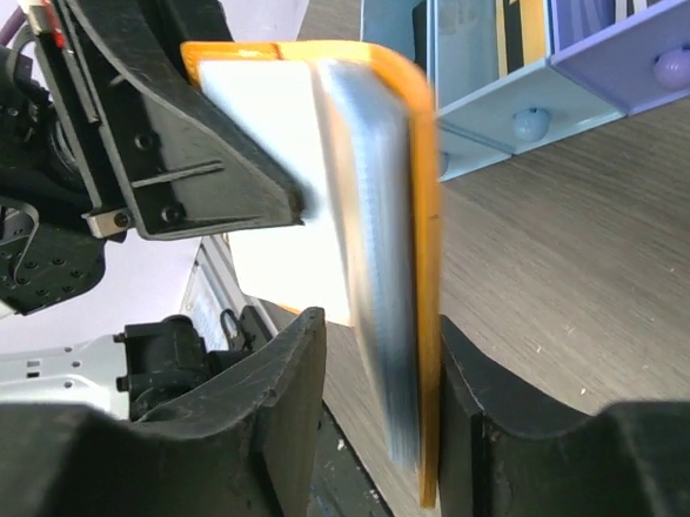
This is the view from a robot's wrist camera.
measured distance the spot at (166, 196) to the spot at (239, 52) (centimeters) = 7.0
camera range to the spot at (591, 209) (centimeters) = 27.2
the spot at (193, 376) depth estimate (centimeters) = 45.7
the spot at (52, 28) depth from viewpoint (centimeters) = 19.6
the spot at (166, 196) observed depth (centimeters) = 20.6
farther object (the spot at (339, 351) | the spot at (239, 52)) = spot at (339, 351)
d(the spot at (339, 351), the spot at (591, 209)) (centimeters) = 25.7
